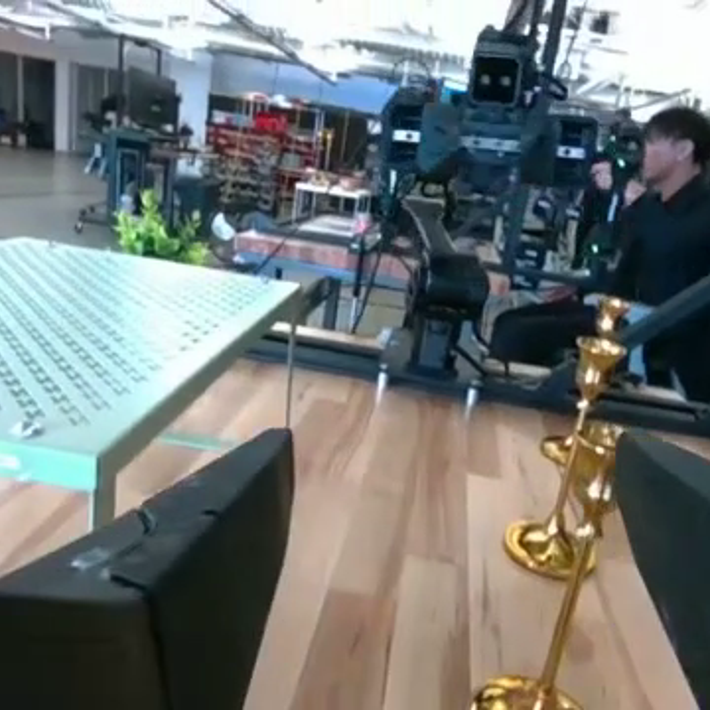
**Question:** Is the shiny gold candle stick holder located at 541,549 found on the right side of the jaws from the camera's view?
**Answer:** Yes.

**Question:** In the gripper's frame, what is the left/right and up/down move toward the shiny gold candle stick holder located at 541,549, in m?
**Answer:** right: 0.092 and down: 0.230

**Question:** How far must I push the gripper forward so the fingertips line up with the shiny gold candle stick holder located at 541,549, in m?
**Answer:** 0.292

